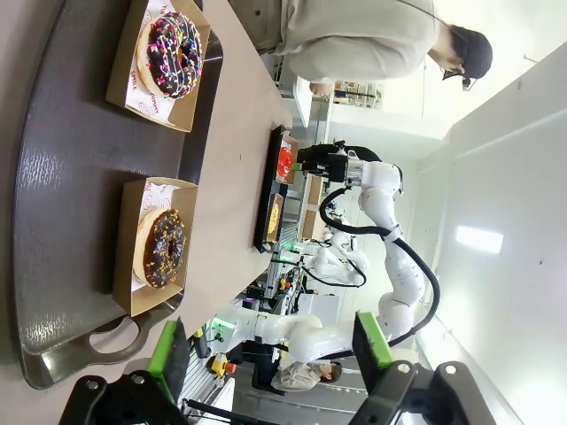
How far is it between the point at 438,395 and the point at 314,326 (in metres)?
1.02

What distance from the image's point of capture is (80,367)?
9.19 inches

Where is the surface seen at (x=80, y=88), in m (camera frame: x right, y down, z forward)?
(-0.166, -0.110, 0.219)

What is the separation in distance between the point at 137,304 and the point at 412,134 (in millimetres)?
4603

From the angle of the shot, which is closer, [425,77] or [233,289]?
[233,289]

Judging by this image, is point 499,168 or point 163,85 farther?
point 499,168

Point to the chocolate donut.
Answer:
[165, 249]

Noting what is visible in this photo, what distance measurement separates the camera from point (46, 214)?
8.34 inches

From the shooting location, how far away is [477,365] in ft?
7.35

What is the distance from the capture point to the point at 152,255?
333 millimetres

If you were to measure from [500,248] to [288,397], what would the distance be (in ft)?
10.47

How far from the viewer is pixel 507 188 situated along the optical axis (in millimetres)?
2384

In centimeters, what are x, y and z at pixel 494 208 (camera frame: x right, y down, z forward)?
(205.3, -10.0, 256.3)

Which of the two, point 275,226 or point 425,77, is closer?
point 275,226

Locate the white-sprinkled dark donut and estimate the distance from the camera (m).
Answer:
(174, 53), 0.279 m

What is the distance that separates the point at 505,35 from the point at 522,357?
2.77 m

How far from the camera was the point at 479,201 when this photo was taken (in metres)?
2.89

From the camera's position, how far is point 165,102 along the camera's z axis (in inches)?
13.17

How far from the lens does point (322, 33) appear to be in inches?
32.99
